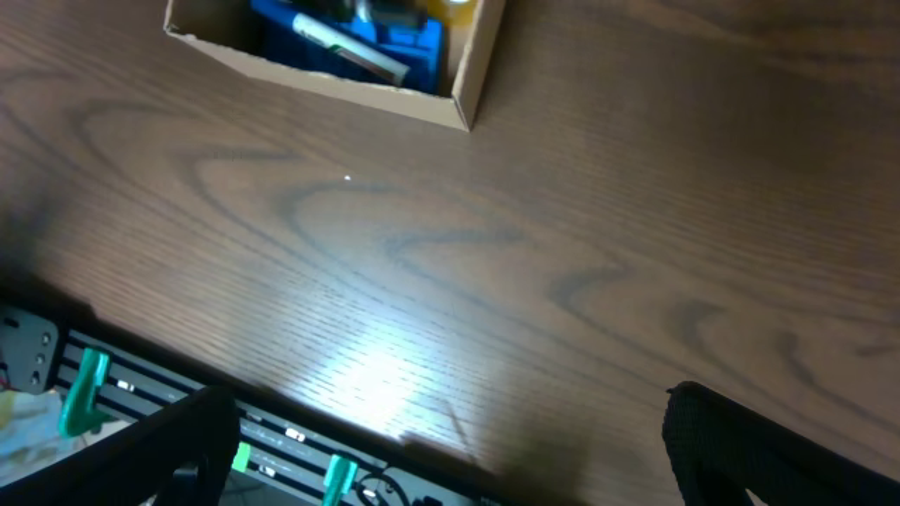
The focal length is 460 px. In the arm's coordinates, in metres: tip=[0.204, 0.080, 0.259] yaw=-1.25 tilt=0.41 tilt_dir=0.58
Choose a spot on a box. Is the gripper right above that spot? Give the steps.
Box: at (217, 26)
Going straight down, the gripper lands at: (484, 282)
Offset right in the image ≈ -0.188 m
Offset up in the image ≈ 0.184 m
Image right, in the arm's axes = (cos(yaw), sin(yaw)) = (cos(-1.25), sin(-1.25)) = (0.315, -0.949)
Image up, in the arm's axes = (-sin(yaw), cos(yaw)) = (0.949, 0.315)
Move = offset right × image right + offset up × image up = -0.188 × (0.315, -0.949) + 0.184 × (0.949, 0.315) = (0.115, 0.236) m
New position = tip + move = (0.204, 0.080) + (0.115, 0.236) = (0.319, 0.316) m
Length of the move = √(0.115² + 0.236²) = 0.263 m
Lined up (within 0.02 m)? 0.263 ≥ 0.02, so no
